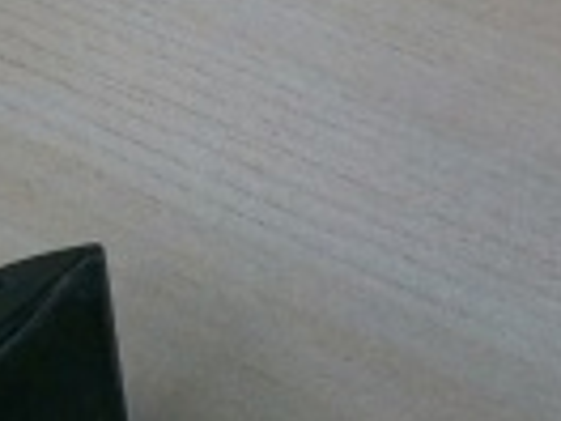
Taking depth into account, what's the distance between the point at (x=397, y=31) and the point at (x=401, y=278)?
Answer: 4 centimetres.
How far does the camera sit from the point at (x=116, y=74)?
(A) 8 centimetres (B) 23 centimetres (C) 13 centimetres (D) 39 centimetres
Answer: (C) 13 centimetres
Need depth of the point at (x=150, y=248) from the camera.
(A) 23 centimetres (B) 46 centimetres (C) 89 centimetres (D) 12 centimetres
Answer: (D) 12 centimetres
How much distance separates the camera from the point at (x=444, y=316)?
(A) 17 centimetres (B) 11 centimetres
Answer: (B) 11 centimetres
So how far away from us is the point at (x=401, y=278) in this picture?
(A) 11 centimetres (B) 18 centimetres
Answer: (A) 11 centimetres
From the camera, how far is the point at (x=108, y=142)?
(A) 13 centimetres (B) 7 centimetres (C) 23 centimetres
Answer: (A) 13 centimetres
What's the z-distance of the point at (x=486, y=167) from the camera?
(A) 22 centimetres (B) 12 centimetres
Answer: (B) 12 centimetres
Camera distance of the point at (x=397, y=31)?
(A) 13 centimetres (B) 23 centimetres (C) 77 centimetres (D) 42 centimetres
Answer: (A) 13 centimetres
